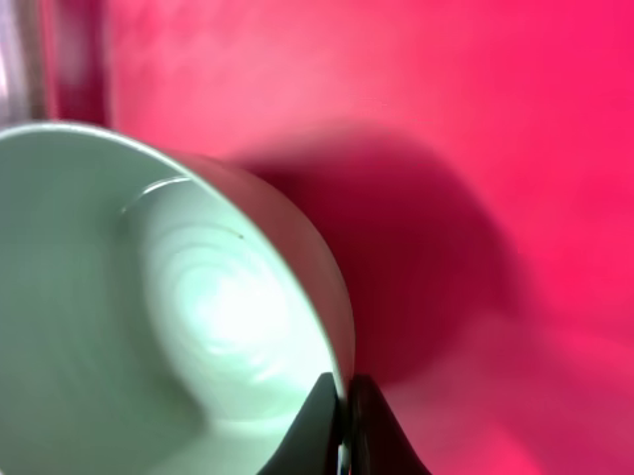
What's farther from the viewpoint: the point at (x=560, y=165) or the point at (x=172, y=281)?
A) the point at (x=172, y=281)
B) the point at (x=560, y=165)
A
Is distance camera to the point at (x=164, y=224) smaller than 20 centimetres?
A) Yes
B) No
A
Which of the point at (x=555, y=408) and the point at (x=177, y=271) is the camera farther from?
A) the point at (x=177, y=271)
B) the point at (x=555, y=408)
A
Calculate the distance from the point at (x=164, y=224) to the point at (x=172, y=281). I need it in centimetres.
2.0 centimetres
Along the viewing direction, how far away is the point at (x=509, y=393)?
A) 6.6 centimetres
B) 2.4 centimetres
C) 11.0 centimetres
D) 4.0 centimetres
C
